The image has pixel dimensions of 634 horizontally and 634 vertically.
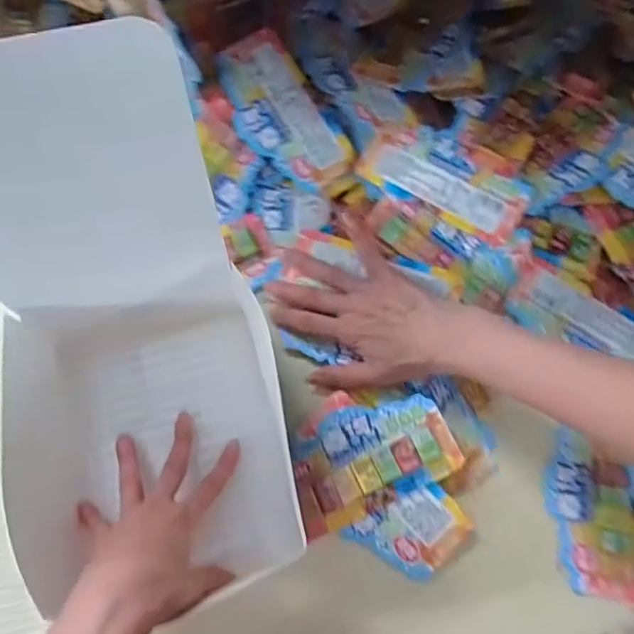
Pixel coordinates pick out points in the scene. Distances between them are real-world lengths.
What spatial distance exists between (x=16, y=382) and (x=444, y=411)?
32.3 cm

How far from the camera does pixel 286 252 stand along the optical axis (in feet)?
1.566

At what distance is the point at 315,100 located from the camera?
0.490m

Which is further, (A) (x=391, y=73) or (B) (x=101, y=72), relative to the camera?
(A) (x=391, y=73)

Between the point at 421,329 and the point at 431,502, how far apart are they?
133mm

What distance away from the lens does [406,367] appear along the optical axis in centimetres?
41.8

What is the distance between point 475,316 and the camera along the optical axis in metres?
0.402

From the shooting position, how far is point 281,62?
0.487m

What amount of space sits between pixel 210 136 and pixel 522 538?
435mm

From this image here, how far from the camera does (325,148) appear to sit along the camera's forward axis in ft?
1.602

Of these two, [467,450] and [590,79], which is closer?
[467,450]

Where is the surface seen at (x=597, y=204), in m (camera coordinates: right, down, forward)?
(0.254, -0.102, 0.490)

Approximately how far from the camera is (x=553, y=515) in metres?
0.435

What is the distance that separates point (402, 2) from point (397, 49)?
0.183ft

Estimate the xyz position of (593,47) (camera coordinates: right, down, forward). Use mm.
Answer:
(257, -250, 503)

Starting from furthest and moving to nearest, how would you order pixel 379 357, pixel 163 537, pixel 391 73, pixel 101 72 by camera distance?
pixel 391 73 > pixel 379 357 > pixel 101 72 > pixel 163 537

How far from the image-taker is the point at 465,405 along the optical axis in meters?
0.458

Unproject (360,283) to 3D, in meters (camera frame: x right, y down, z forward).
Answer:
(0.036, -0.027, 0.447)

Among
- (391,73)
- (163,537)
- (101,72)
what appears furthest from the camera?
(391,73)

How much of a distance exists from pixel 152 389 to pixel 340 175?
250 millimetres

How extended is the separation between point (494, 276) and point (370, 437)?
0.175 metres

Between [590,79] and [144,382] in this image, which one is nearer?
[144,382]

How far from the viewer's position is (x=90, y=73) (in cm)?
36.4
